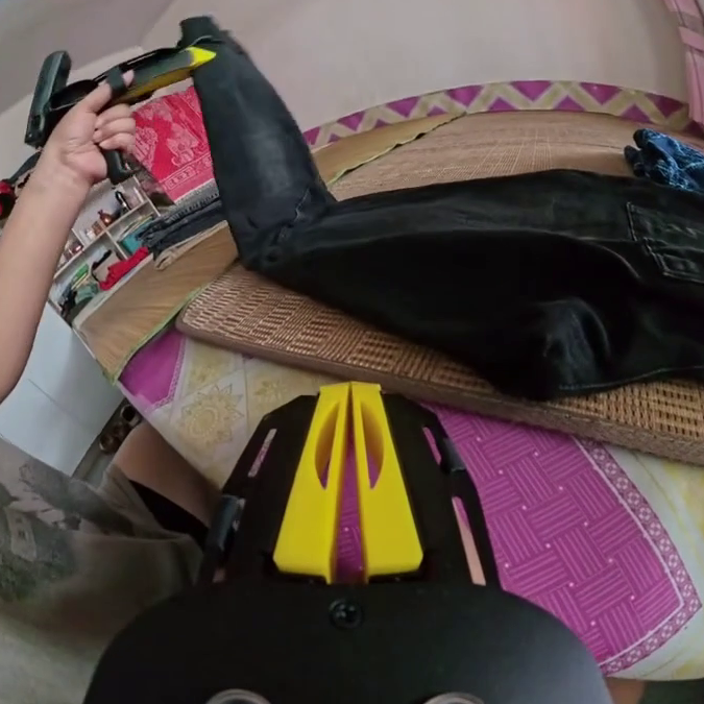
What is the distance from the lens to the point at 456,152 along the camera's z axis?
27.47 inches

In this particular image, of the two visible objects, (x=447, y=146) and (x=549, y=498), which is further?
(x=447, y=146)

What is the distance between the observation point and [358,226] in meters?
0.399

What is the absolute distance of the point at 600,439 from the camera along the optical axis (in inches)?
6.28

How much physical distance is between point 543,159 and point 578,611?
0.761m

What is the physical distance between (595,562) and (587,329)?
0.160m

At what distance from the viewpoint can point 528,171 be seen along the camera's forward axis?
0.446 meters

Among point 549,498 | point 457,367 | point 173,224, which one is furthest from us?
point 173,224

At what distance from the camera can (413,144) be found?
97.8 centimetres

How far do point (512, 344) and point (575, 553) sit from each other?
14.5cm

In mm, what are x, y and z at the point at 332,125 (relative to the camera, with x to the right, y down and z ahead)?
(-174, -1955, 2161)

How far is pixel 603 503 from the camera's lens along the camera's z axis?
133mm

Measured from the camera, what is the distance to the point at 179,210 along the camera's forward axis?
2.946 feet

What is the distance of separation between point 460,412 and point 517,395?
0.154ft

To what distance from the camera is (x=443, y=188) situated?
0.421 metres

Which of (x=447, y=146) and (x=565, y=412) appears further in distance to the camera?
(x=447, y=146)

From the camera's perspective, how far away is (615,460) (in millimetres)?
147

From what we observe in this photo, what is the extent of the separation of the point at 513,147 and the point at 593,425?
2.623 feet

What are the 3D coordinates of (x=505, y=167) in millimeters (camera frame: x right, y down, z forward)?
(304, -382, 494)

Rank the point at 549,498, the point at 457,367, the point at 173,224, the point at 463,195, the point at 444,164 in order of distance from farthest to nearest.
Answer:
the point at 173,224 > the point at 444,164 > the point at 463,195 > the point at 457,367 > the point at 549,498

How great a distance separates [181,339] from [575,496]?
1.790 ft

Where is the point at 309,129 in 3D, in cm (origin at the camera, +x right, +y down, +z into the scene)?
(-38.4, -200.6, 226.2)
